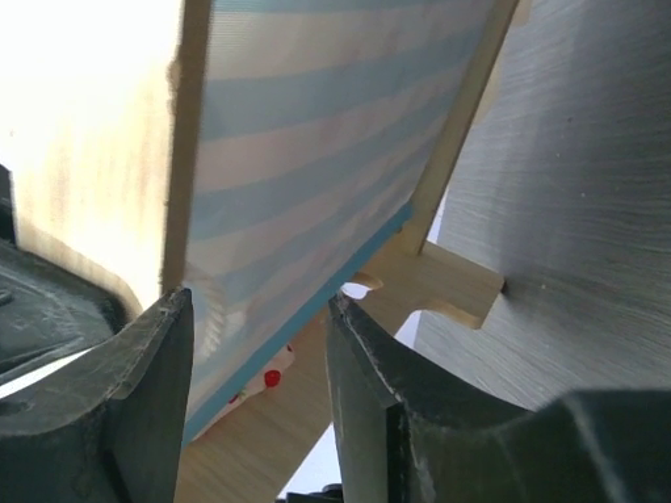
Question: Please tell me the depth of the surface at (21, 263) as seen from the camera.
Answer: 150 millimetres

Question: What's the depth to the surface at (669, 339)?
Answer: 309 millimetres

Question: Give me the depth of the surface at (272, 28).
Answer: 154 millimetres

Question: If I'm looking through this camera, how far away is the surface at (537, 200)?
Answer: 474 millimetres

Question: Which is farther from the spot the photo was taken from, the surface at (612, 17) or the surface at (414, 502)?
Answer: the surface at (612, 17)

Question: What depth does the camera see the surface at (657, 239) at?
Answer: 331 millimetres

